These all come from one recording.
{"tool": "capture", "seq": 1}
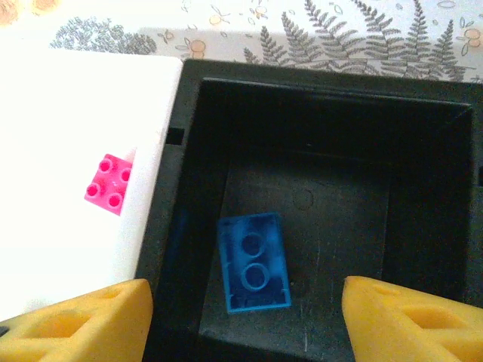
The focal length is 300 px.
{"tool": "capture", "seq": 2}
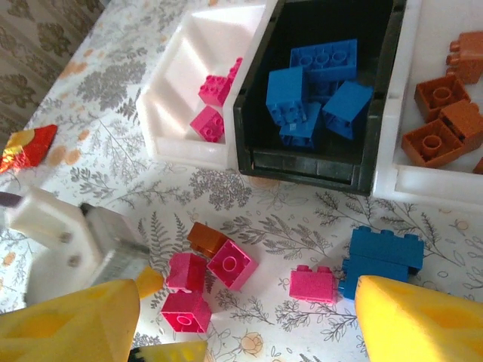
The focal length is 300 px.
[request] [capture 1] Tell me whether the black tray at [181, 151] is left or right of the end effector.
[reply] left
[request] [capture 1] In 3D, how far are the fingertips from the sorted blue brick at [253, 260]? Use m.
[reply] 0.061
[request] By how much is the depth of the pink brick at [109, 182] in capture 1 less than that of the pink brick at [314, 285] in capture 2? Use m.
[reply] 0.041
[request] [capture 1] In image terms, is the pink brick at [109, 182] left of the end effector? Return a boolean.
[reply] true
